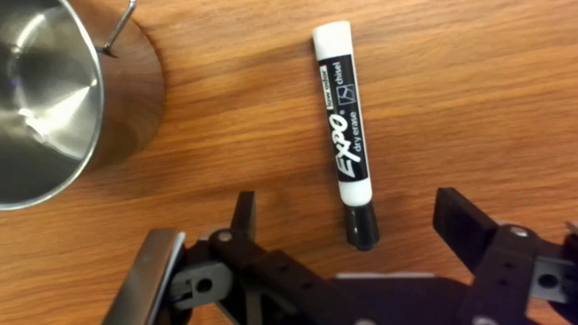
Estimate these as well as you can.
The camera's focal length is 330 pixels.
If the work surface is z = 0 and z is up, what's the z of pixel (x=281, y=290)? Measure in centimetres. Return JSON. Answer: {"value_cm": 11.1}
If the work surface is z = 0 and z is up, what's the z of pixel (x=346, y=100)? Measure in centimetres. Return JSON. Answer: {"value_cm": 1.7}
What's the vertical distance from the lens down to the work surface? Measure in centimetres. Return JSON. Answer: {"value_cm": 18.4}
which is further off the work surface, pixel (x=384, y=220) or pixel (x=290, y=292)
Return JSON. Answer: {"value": "pixel (x=290, y=292)"}
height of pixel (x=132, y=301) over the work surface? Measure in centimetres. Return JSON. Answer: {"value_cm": 11.5}
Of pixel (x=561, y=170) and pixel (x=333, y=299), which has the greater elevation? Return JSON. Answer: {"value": "pixel (x=333, y=299)"}
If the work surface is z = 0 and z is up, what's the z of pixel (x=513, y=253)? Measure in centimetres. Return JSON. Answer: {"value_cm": 9.3}
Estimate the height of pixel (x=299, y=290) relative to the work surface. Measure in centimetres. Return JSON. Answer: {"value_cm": 11.2}
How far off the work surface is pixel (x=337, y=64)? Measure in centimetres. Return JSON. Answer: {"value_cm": 1.7}
